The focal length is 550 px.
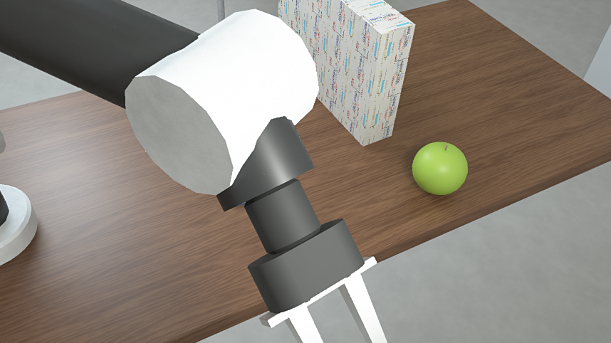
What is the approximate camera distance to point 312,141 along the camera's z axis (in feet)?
2.841

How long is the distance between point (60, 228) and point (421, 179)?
490 millimetres

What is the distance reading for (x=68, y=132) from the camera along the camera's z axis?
85.1cm

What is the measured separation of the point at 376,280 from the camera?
4.759ft

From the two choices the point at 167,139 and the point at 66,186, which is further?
the point at 66,186

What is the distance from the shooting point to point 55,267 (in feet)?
2.225

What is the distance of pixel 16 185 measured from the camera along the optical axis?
770 mm

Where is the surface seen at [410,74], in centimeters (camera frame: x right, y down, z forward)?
(19.2, -17.8, 100.8)

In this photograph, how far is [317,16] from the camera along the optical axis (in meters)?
0.851

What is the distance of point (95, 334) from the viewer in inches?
24.36

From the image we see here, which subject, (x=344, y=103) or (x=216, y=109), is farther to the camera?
(x=344, y=103)

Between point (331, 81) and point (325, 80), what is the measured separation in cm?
2.0

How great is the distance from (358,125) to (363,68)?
3.95 inches

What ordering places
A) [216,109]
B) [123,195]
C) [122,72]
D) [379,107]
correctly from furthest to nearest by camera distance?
[379,107], [123,195], [122,72], [216,109]

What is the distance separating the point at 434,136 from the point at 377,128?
10.5cm

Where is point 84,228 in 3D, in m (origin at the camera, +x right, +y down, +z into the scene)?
(-0.291, 0.075, 0.723)

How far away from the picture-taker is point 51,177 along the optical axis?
0.783m

